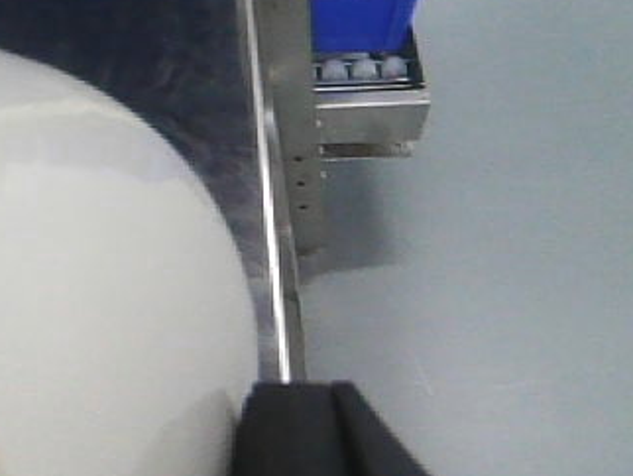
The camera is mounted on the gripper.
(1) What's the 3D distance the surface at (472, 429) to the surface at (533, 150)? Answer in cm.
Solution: 41.6 cm
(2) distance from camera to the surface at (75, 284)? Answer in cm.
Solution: 9.3 cm
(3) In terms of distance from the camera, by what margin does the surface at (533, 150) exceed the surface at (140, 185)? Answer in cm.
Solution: 127.6 cm
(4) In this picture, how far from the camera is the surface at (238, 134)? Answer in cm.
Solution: 36.3 cm
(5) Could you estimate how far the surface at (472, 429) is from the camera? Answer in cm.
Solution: 118.5 cm
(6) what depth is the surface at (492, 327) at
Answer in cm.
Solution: 124.9 cm
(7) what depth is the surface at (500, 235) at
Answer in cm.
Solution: 131.7 cm
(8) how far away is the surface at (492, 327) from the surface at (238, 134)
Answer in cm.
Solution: 93.0 cm
